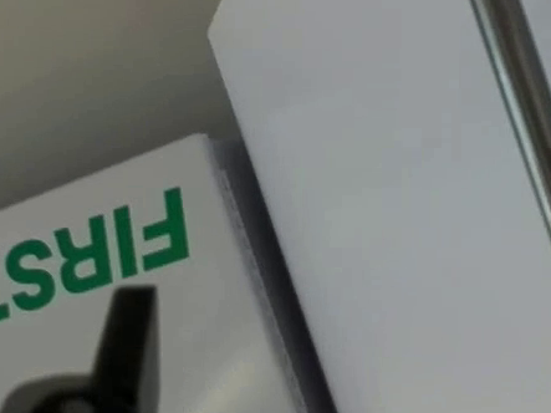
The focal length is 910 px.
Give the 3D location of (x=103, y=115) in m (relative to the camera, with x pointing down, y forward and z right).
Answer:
(-0.074, 0.735, -0.140)

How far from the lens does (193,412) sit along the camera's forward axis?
573mm

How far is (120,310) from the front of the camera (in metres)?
0.141

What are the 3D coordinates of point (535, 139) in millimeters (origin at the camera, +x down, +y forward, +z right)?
(-12, 167, 46)

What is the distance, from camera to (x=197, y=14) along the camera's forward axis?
0.704 metres

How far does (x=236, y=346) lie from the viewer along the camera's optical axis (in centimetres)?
56.1

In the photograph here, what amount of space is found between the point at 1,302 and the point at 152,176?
0.461 feet

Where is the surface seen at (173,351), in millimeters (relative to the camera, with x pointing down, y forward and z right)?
(92, 574, -65)

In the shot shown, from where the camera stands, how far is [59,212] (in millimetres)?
590

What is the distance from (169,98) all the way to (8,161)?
15.9cm

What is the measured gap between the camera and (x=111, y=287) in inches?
22.95

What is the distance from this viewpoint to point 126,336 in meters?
0.136

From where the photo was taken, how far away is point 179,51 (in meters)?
0.711

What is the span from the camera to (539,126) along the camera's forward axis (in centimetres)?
16.7

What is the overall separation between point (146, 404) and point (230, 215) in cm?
42.7
